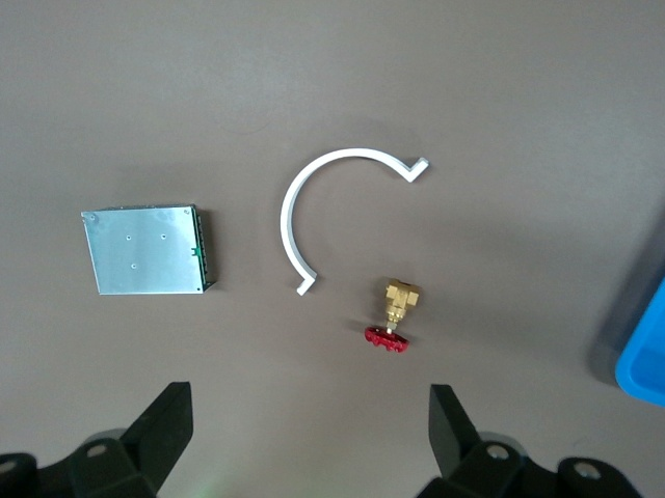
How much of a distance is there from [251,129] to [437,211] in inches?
8.72

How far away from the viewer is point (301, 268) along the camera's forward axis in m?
0.446

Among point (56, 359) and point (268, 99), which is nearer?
point (268, 99)

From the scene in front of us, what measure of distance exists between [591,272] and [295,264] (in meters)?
0.325

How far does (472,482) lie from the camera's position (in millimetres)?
89

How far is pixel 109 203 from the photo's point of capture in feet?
1.566

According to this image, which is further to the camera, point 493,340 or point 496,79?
point 493,340

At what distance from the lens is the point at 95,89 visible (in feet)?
1.459

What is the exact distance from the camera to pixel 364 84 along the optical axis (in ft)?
1.361

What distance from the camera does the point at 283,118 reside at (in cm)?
43.2

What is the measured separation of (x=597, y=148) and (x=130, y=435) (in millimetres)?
465

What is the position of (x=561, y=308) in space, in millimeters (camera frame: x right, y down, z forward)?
(255, 63, 452)

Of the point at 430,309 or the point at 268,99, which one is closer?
the point at 268,99

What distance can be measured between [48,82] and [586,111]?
578mm

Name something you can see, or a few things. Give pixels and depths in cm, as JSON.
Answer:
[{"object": "red handle", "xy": [387, 339], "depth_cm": 43.4}, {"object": "white curved strip", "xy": [293, 193], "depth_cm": 42.9}, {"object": "metal box", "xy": [149, 249], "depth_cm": 44.5}]

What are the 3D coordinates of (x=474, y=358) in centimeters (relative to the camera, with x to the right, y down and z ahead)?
(16.5, 12.5, 47.8)

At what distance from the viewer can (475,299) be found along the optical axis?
18.09 inches

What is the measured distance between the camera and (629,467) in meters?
0.493
